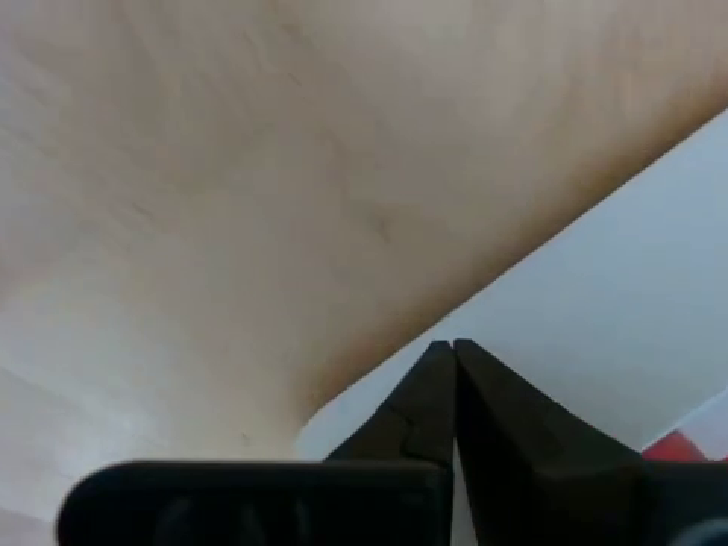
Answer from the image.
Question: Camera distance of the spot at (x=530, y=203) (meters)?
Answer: It's about 0.125 meters away.

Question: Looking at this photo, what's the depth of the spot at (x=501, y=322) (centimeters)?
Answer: Roughly 12.0 centimeters.

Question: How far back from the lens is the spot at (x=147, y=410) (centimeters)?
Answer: The spot at (x=147, y=410) sits about 14.4 centimeters away.

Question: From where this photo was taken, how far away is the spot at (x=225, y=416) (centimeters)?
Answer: Roughly 15.0 centimeters from the viewpoint.

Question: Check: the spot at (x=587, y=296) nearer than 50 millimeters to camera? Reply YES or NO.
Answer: NO

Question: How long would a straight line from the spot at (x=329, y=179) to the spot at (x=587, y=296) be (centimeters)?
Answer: ~6.8 centimeters

